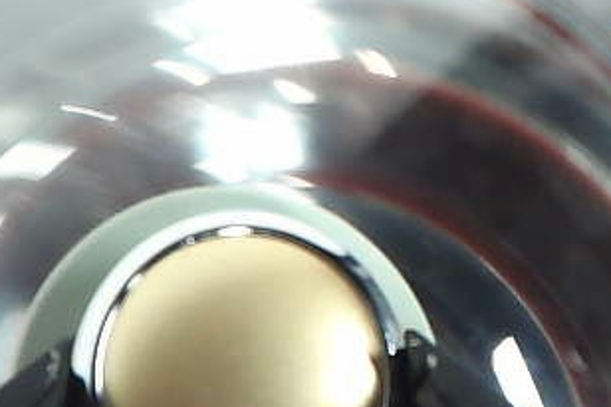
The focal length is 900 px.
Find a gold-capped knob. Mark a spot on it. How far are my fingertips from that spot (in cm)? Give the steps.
Where the fingertips would meet: at (240, 363), depth ≈ 13.3 cm
Gold-capped knob: at (246, 380), depth ≈ 11.3 cm
Forward = object depth − fingertip depth = 11.3 − 13.3 = -2.0 cm
Right of the fingertips ≈ 0.1 cm
Down from the fingertips ≈ -0.2 cm
Straight-line distance = √(forward² + right² + down²) = √((-2.0)² + 0.1² + (-0.2)²) = 2.0 cm
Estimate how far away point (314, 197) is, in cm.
18.4
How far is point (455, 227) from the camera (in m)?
0.183
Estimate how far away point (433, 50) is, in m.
0.178
